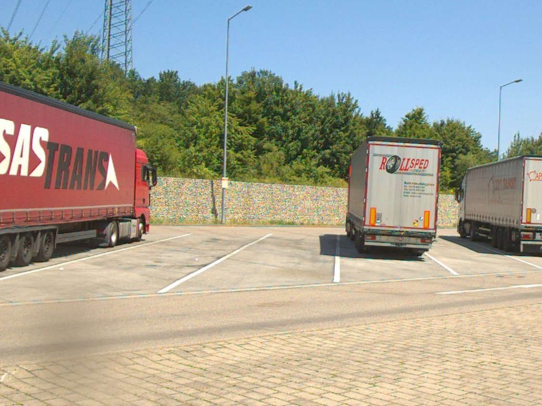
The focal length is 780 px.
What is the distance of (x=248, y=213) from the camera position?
166 ft

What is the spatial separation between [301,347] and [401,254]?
69.5 feet

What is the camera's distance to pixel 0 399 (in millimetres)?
5924

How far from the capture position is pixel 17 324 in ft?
36.1

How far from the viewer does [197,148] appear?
50.9 meters

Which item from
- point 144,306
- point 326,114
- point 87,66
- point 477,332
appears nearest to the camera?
point 477,332

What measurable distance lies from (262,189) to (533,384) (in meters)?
45.1

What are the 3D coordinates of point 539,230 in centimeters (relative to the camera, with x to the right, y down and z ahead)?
(1107, 109, 3126)

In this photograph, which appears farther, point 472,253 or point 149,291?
point 472,253

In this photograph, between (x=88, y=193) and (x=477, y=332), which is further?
(x=88, y=193)

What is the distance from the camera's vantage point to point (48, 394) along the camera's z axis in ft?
20.3

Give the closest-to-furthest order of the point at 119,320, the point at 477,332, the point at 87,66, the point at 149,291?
the point at 477,332
the point at 119,320
the point at 149,291
the point at 87,66

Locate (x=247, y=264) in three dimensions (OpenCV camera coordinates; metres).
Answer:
(-0.67, 1.68, 22.58)

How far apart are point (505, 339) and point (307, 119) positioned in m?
50.1

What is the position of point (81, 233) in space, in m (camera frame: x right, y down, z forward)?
(-5.51, 0.85, 23.48)

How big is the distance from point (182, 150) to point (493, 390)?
1804 inches

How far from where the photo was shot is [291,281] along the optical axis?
736 inches

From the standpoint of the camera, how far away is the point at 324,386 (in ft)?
21.4

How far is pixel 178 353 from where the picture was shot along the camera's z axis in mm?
7834

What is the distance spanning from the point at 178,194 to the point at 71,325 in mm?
36741

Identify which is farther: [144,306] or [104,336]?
[144,306]

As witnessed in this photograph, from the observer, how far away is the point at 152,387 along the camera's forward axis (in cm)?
642

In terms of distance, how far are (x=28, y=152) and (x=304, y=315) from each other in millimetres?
10125
